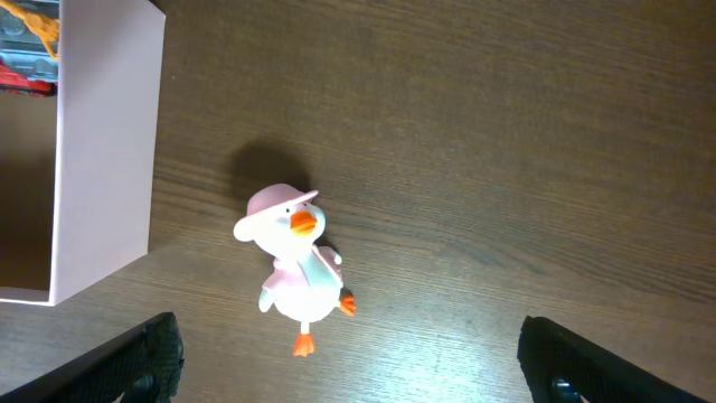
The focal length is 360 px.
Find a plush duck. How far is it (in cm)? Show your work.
Pixel: (282, 224)
Opposite edges: (267, 187), (313, 321)
Apparent size = √((313 - 267)² + (321 - 187)²) = 142 px
Real size ≈ 10.4 cm
Depth = focal length × real size / apparent size = 360 × 10.4 / 142 = 26.4 cm
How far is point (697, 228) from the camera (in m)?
0.331
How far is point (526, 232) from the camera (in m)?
0.317
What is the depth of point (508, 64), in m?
0.298
